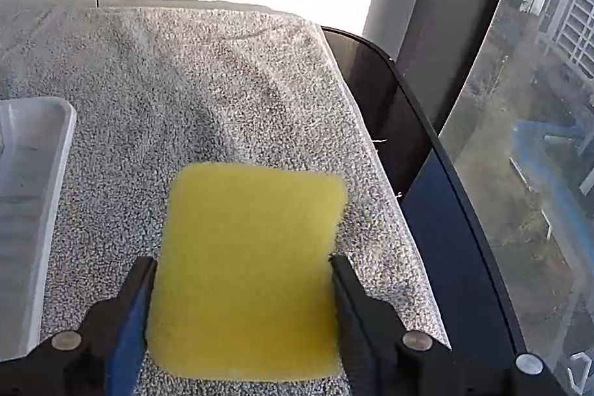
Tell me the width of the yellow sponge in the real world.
1.9 inches
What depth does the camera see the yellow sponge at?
4.0 inches
